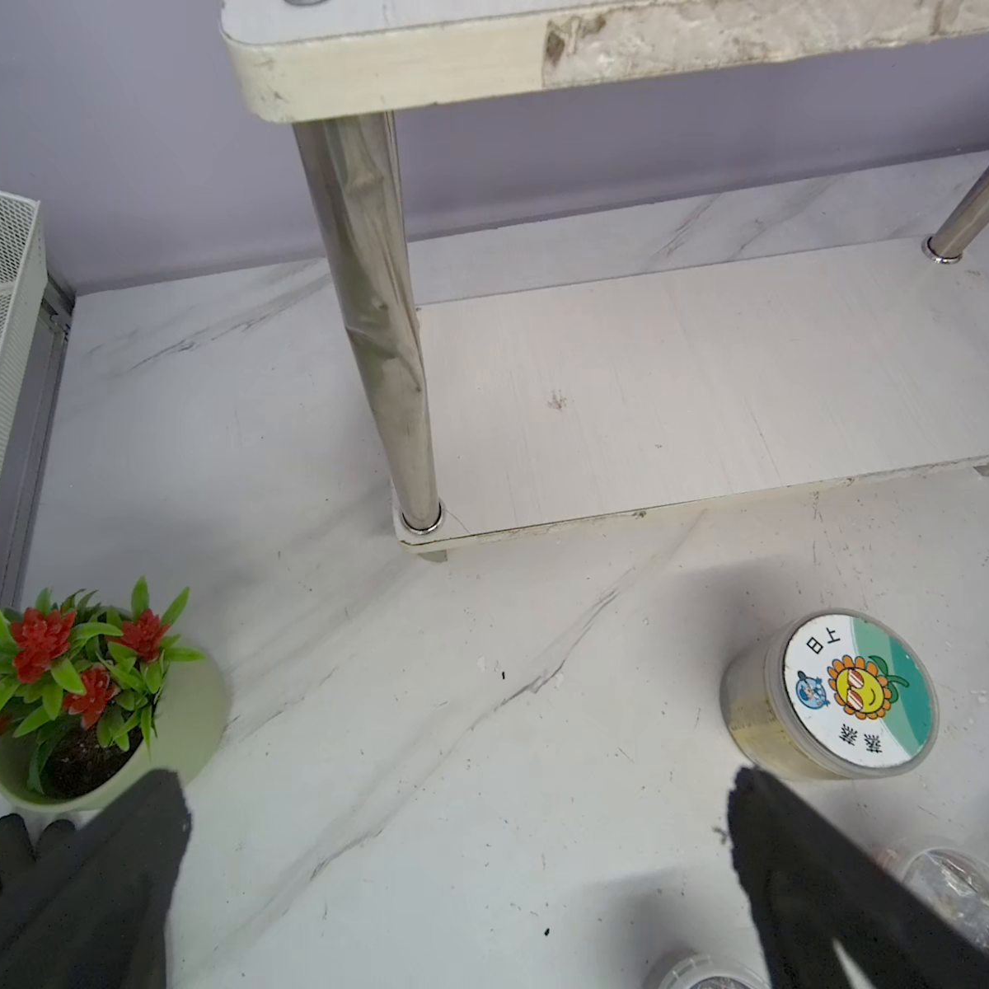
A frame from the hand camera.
Which way, and how far, should the hand shift sideways to be centered on the sunflower-lidded jar? Answer in a sentence.
=> Relative to the jaws, the side-to-side position of the sunflower-lidded jar is 19.9cm to the right.
Which way, and how far, should the hand shift sideways to be centered on the potted plant? Answer in a sentence.
=> Relative to the jaws, the side-to-side position of the potted plant is 17.5cm to the left.
How far away along the pointing direction is the potted plant from the gripper fingertips? Answer in a sentence.
=> Measured along the approach axis, the fingertips are short of the potted plant by 14.7cm.
In this picture, how far from the camera is the sunflower-lidded jar? Answer in a sentence.
=> From the viewpoint of this photo, the sunflower-lidded jar is 30.0cm away.
